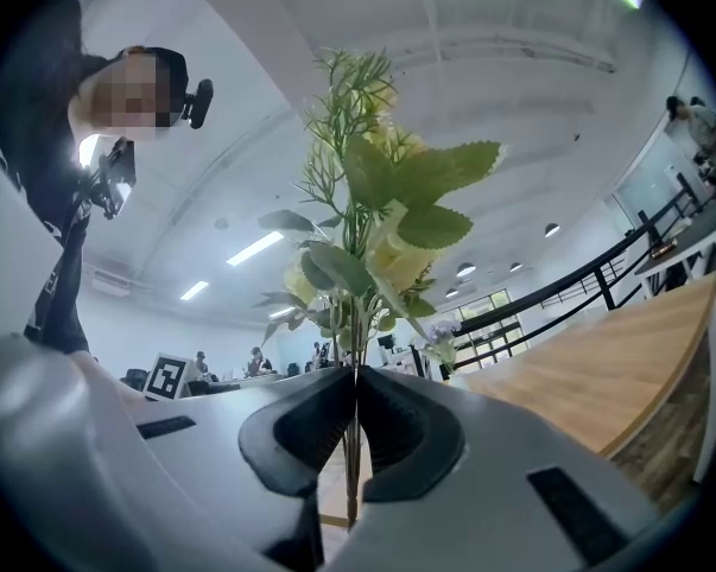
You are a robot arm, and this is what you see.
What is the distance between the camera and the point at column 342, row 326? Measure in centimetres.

Around 11.7 centimetres.

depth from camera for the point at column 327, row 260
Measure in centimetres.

The depth is 10.2 centimetres.

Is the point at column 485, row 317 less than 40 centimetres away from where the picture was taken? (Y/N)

N.

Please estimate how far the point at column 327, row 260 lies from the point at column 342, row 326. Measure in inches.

The distance is about 1.8 inches.

